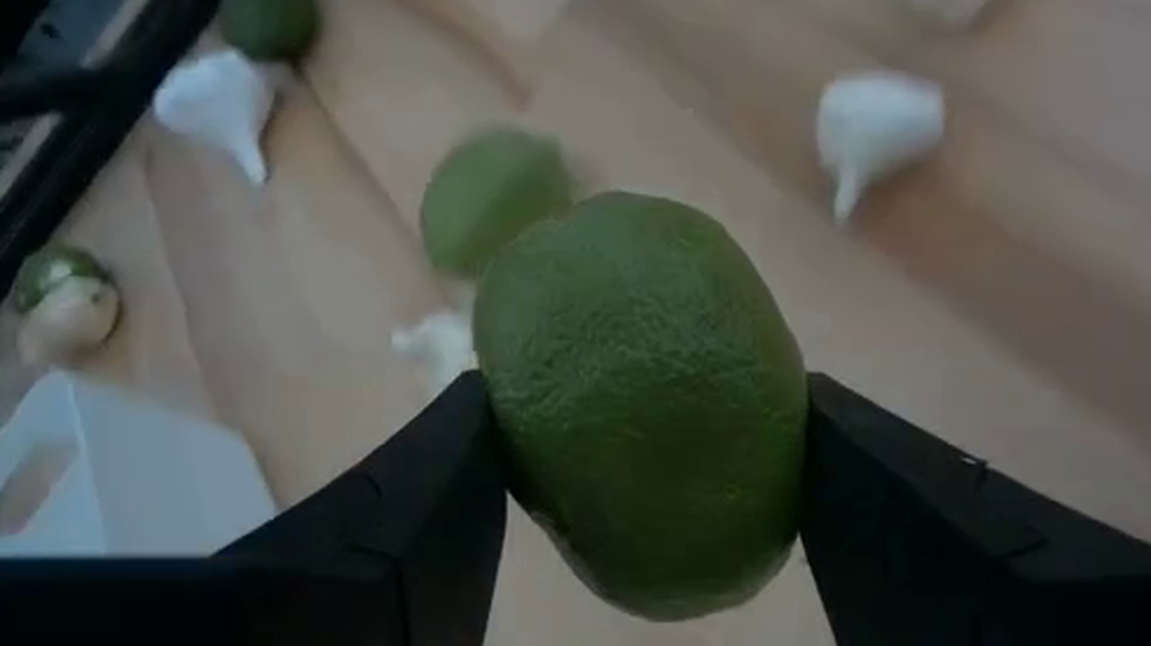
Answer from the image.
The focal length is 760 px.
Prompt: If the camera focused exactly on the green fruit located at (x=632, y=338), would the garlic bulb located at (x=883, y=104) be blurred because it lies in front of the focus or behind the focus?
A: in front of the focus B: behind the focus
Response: B

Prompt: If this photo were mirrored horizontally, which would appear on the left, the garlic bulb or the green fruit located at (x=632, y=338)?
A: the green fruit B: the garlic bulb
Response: B

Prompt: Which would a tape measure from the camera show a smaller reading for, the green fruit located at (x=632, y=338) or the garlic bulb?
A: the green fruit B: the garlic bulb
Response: A

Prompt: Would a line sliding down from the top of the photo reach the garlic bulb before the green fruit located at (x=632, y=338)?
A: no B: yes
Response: B

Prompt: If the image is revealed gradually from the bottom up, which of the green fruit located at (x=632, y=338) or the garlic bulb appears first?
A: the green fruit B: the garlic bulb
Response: A

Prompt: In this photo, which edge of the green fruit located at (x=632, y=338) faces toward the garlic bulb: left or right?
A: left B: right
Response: B

